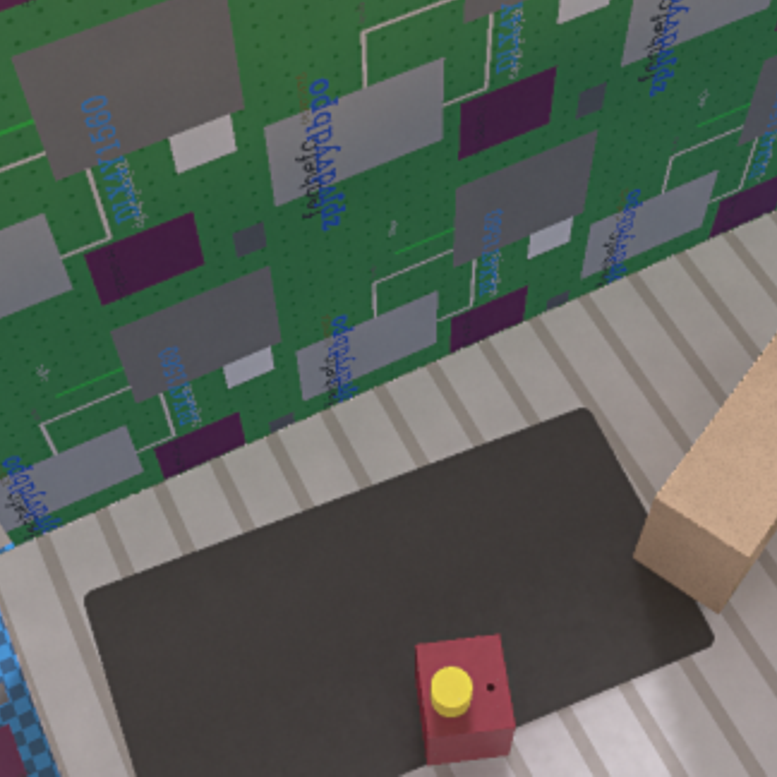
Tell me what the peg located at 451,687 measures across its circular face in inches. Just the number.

1.1

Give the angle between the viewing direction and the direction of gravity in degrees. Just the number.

29

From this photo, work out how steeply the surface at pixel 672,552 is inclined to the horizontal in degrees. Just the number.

90

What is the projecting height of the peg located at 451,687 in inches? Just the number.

0.9

